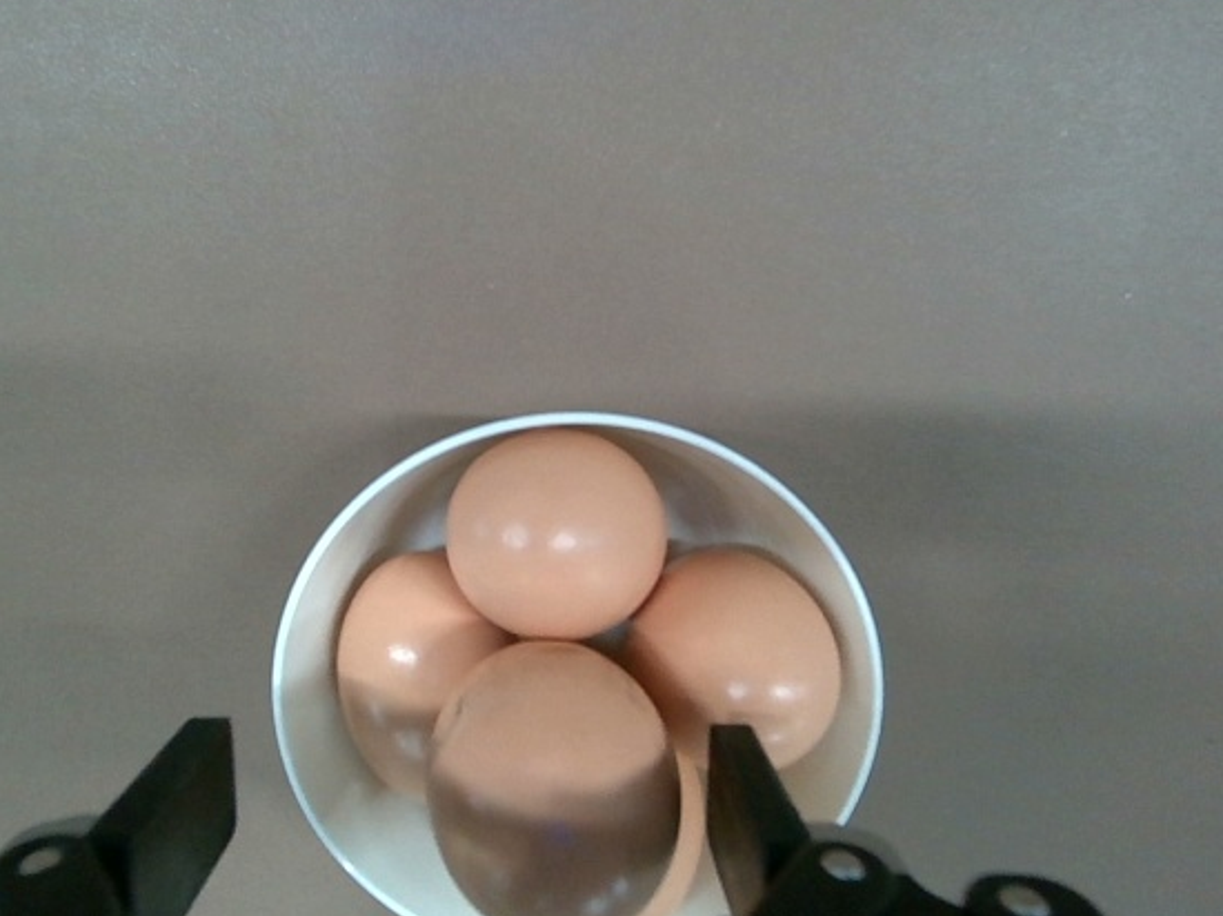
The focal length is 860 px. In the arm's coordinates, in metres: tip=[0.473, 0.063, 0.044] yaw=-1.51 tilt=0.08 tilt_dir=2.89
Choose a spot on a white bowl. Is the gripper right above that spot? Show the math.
White bowl: at (723, 501)
Where the gripper would land: (478, 745)
Offset right in the picture ≈ 0.052 m
Offset up in the picture ≈ 0.040 m
Picture right, in the arm's axes = (cos(yaw), sin(yaw)) = (cos(-1.51), sin(-1.51)) = (0.061, -0.998)
Picture up, in the arm's axes = (-sin(yaw), cos(yaw)) = (0.998, 0.061)
Move = offset right × picture right + offset up × picture up = 0.052 × (0.061, -0.998) + 0.040 × (0.998, 0.061) = (0.043, -0.049) m
New position = tip + move = (0.473, 0.063) + (0.043, -0.049) = (0.516, 0.014) m
Length of the move = √(0.043² + (-0.049)²) = 0.065 m
Lined up (within 0.02 m)? 0.065 ≥ 0.02, so no
